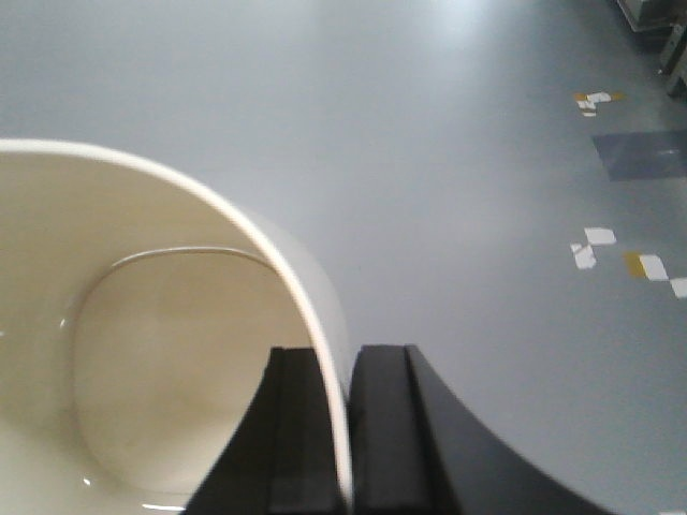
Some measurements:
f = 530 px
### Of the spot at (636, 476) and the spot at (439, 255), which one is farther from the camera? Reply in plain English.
The spot at (439, 255) is farther.

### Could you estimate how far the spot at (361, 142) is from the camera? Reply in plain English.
Close to 163 centimeters.

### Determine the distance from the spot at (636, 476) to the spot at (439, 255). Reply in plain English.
Straight line: 60 centimeters.

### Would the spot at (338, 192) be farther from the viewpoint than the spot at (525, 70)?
no

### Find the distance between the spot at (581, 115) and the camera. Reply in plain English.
It's 160 centimeters away.

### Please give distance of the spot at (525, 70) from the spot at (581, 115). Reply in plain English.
The distance is about 28 centimeters.

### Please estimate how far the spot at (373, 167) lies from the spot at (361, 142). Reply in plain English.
Estimated: 12 centimeters.

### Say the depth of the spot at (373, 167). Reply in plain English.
155 centimeters, roughly.

